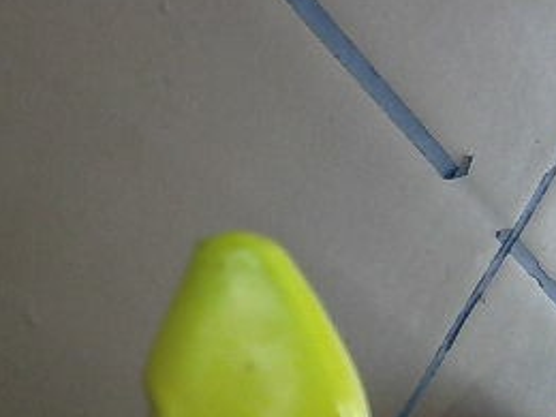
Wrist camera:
Work out how far the spot at pixel <39, 180> is from the camera's viewpoint. Measure in cm. Leave out the unit.

34.4

Could you estimate how far the spot at pixel <516, 142> is from the camera, in cm? Leave out the unit.

56.6

Depth of the spot at pixel <144, 35> from the viewer, in cm? Leave out the unit.

35.4

how far apart the spot at pixel <144, 35> and the spot at pixel <122, 266>
Measure in cm. Leave out the unit.

9.2

Give the depth of the spot at pixel <246, 208> relative to the camera. Measure in cm. Leave out the unit.

42.7

Which one's nearer, the spot at pixel <400, 63> or the spot at pixel <122, 266>?

spot at pixel <122, 266>

